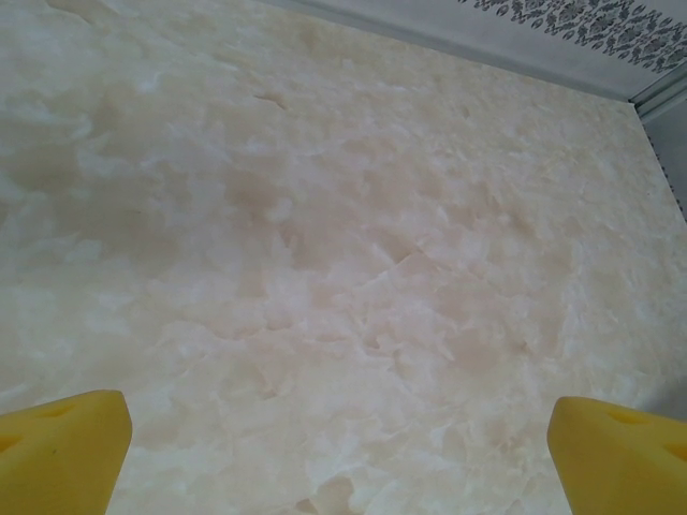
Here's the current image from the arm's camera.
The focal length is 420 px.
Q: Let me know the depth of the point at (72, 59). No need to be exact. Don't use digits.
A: thirty centimetres
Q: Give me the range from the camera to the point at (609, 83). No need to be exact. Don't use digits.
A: sixty-five centimetres
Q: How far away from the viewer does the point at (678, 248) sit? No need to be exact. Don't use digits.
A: fifty-six centimetres
